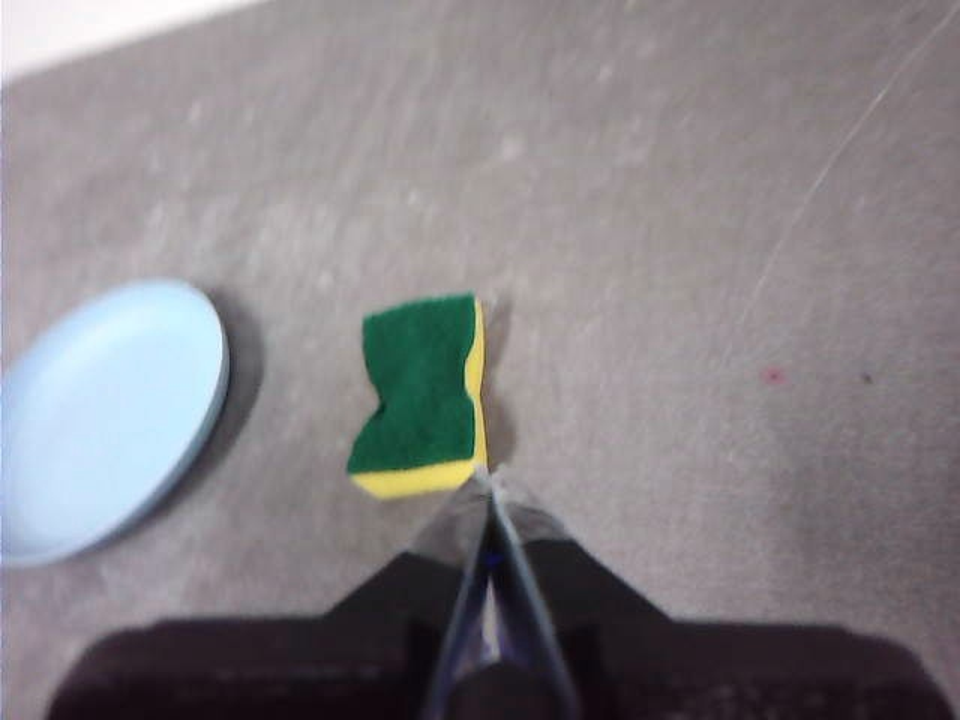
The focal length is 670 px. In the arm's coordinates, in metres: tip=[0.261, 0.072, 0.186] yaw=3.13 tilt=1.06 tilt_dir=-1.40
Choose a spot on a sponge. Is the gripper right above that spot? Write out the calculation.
Sponge: pixel (422, 443)
Going straight down, the gripper lands at: (625, 686)
Offset right in the image ≈ -0.079 m
Offset up in the image ≈ 0.103 m
Image right, in the arm's axes = (cos(yaw), sin(yaw)) = (cos(3.13), sin(3.13)) = (-1.000, 0.012)
Image up, in the arm's axes = (-sin(yaw), cos(yaw)) = (-0.012, -1.000)
Move = offset right × image right + offset up × image up = -0.079 × (-1.000, 0.012) + 0.103 × (-0.012, -1.000) = (0.078, -0.104) m
New position = tip + move = (0.261, 0.072) + (0.078, -0.104) = (0.339, -0.032) m
Length of the move = √(0.078² + (-0.104)²) = 0.130 m
Lined up (within 0.02 m)? 0.130 ≥ 0.02, so no
